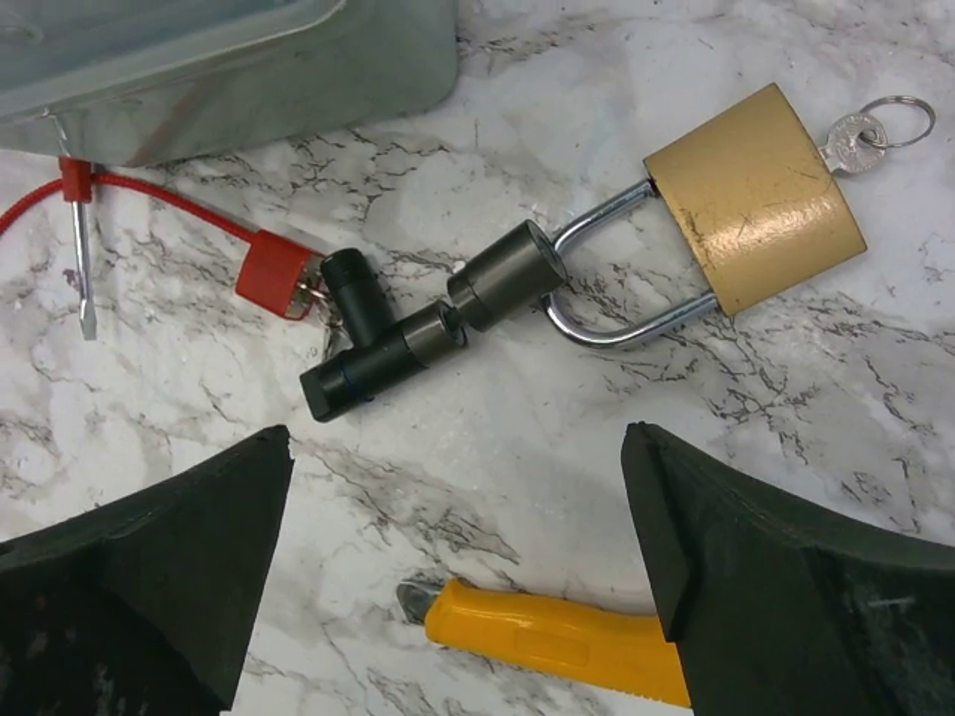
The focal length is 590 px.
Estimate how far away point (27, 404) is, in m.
0.347
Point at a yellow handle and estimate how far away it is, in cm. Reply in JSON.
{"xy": [552, 640], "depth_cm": 23.6}
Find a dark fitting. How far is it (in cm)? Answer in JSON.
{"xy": [434, 319], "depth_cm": 23.7}
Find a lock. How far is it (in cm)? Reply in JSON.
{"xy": [754, 196], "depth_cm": 20.2}
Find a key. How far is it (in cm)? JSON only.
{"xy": [854, 139], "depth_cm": 20.1}
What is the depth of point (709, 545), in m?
0.098
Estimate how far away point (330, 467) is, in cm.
28.4
